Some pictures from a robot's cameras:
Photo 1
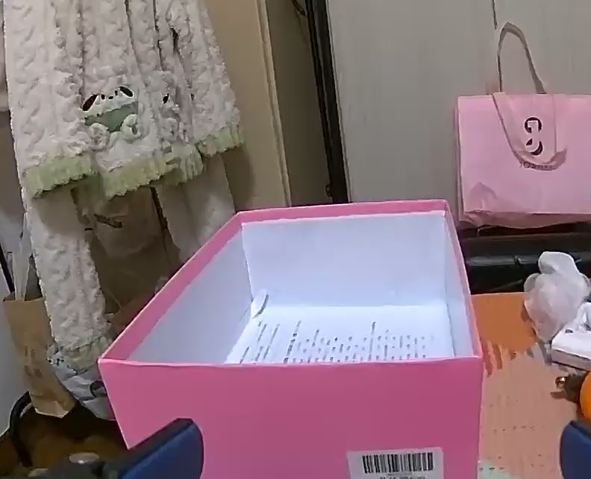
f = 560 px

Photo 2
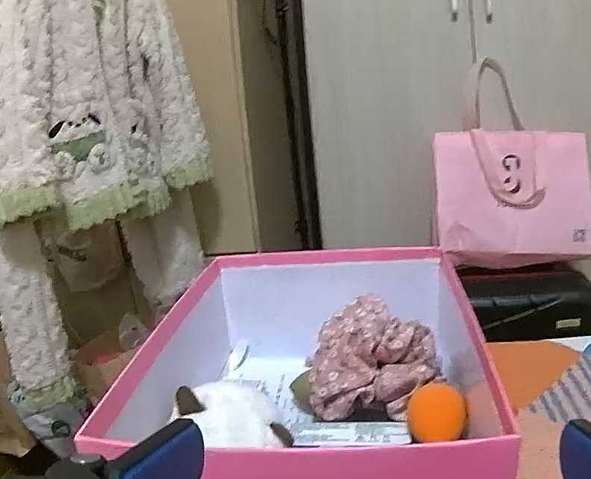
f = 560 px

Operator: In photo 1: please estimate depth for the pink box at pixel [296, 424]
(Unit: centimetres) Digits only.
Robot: 26.5
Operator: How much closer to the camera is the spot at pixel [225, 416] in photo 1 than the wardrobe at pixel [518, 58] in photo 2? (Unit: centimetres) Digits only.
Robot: 76.4
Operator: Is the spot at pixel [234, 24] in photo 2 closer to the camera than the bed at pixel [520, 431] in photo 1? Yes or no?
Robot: no
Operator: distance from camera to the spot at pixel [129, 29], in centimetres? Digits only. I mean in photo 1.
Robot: 98.0
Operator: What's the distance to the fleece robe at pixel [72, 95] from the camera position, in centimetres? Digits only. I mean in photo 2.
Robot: 87.8
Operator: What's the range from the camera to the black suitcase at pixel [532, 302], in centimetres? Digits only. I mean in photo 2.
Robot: 93.7
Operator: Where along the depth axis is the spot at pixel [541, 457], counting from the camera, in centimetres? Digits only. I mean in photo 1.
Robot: 30.4
